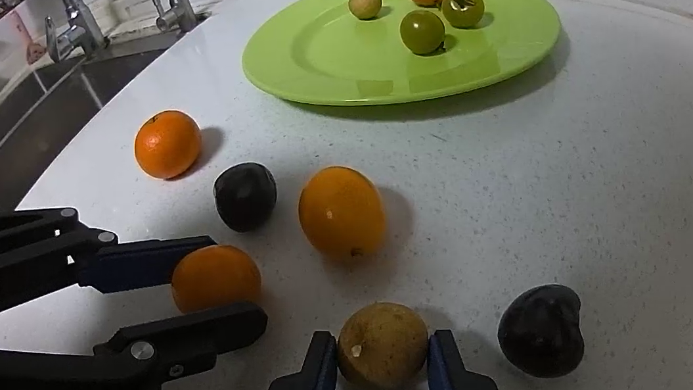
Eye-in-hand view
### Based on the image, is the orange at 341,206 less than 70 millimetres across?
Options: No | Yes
Yes

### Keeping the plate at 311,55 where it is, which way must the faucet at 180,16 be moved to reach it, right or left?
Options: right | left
right

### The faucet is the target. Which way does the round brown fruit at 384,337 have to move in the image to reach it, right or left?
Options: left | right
left

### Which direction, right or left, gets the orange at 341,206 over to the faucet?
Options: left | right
left

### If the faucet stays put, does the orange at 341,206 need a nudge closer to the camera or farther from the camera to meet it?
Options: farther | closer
farther

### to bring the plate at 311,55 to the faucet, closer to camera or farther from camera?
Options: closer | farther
farther

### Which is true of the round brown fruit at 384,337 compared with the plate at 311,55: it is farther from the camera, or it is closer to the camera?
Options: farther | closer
closer

